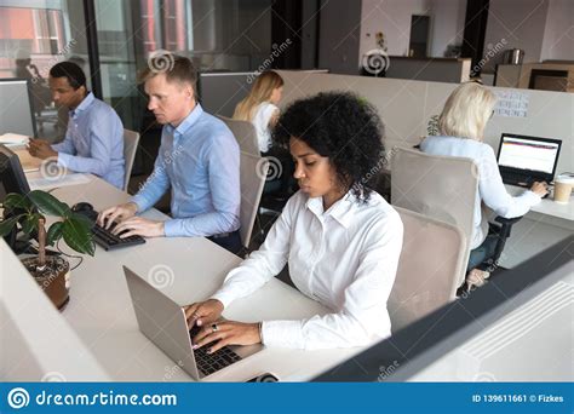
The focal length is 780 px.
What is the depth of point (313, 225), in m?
2.52
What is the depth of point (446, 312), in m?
1.40
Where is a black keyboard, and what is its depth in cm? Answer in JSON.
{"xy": [108, 235], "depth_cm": 290.9}
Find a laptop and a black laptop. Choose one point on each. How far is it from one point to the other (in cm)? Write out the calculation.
Laptop: at (177, 331), depth: about 204.4 cm
Black laptop: at (527, 159), depth: about 414.7 cm
Gap in the image plane: about 167.1 cm
Depth gap = 414.7 - 204.4 = 210.3 cm
Total distance = sqrt(gap in the image plane^2 + depth gap^2) = sqrt(167.1^2 + 210.3^2) = 268.6 cm
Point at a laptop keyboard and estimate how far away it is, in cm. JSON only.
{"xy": [212, 358], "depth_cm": 216.2}
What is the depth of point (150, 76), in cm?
315.0
